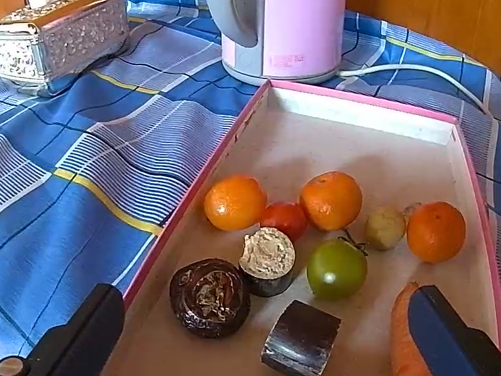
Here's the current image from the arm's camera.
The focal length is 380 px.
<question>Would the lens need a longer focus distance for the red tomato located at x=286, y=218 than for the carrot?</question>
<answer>yes</answer>
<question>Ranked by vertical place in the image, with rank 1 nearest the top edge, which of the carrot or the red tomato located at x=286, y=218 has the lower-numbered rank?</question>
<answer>the red tomato</answer>
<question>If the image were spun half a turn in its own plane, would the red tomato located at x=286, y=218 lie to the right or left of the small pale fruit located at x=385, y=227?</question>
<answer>right</answer>
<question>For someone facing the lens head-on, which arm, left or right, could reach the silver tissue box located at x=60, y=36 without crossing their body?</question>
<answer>right</answer>
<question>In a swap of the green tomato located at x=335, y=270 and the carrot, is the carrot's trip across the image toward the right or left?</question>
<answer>left</answer>
